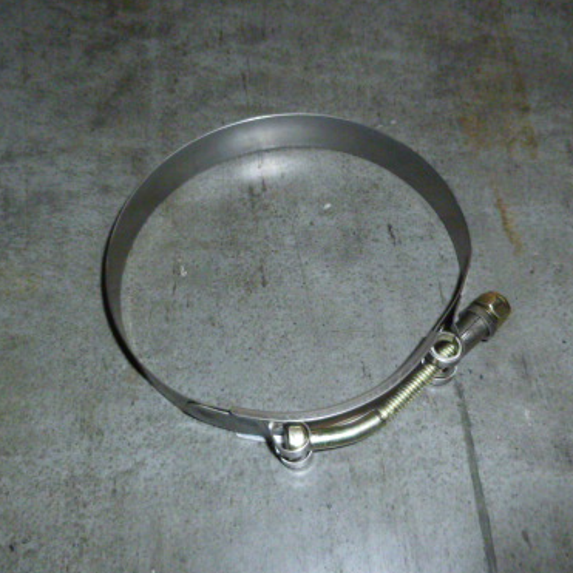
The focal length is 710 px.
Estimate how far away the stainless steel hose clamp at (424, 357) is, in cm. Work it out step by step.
Edge pixels: (150, 385), (442, 175)
Real size ≈ 12.8 cm
Apparent size = √((442 - 150)² + (385 - 175)²) = 360 px
Depth = focal length × real size / apparent size = 710 × 12.8 / 360 = 25.2 cm
